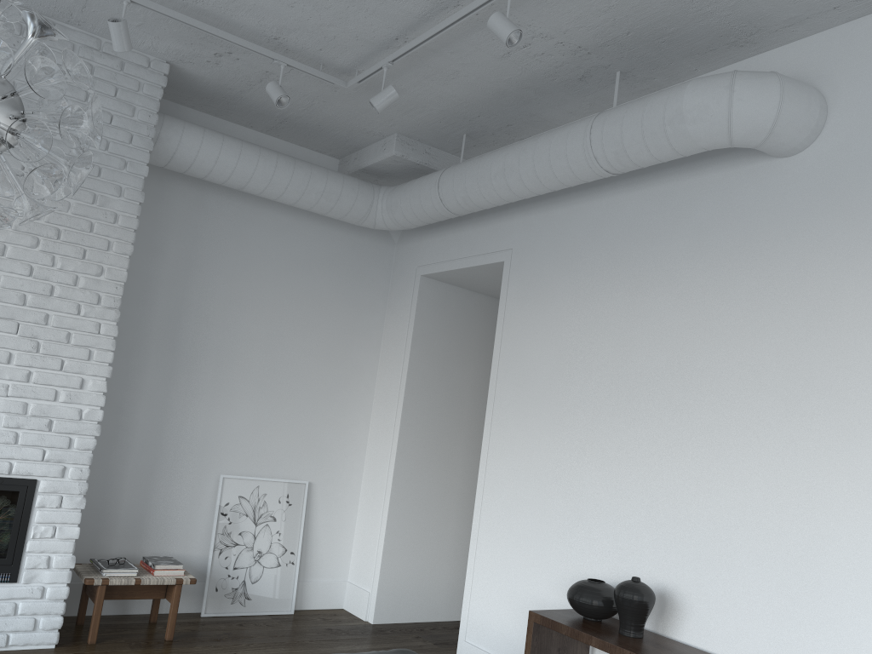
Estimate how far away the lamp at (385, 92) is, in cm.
382.1
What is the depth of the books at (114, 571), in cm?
426.6
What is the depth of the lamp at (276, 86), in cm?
394.6
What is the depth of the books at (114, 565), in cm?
426.7
